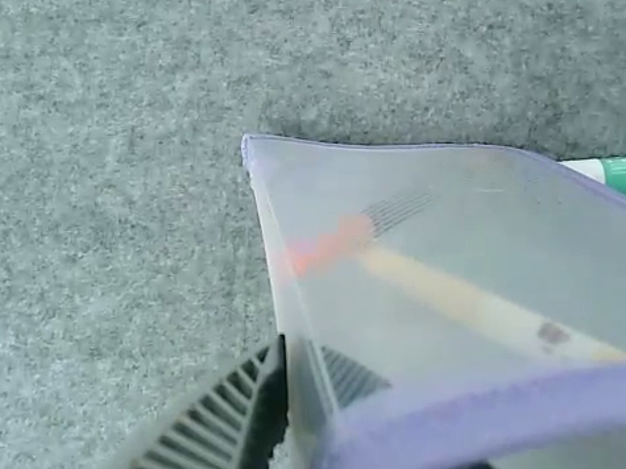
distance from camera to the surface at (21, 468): 0.28 metres.
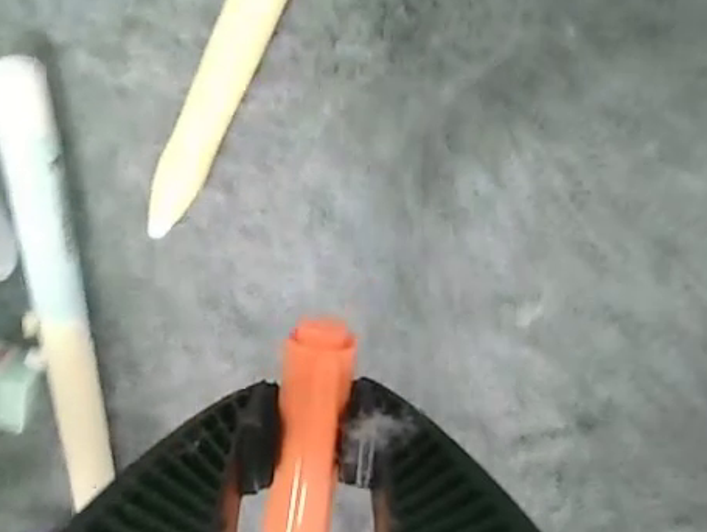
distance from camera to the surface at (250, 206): 0.18 metres.
